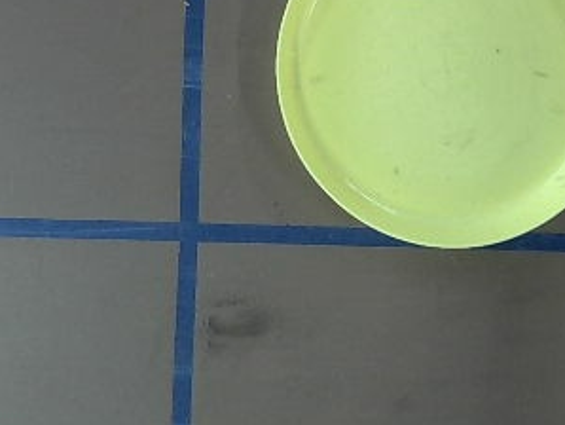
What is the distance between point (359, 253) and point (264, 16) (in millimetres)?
135

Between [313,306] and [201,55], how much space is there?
0.145m

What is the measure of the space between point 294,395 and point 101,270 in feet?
0.400

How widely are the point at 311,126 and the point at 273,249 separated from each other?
2.69 inches

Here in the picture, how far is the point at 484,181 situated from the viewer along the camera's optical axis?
0.464m

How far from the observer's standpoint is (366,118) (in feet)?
1.506

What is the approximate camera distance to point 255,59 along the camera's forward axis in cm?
45.7

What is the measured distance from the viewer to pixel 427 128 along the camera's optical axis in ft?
1.514

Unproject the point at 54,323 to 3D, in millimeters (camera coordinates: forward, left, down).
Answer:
(465, 120, 58)

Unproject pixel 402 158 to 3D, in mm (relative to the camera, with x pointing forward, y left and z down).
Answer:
(462, -63, -29)

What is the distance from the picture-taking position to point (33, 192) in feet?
1.502

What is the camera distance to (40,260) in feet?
1.514

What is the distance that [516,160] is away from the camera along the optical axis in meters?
0.465

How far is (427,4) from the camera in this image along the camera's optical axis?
45.5 cm

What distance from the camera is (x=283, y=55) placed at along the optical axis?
44.6cm

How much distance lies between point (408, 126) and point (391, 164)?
22 mm

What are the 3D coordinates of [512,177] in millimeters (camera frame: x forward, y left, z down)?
(465, -122, -19)
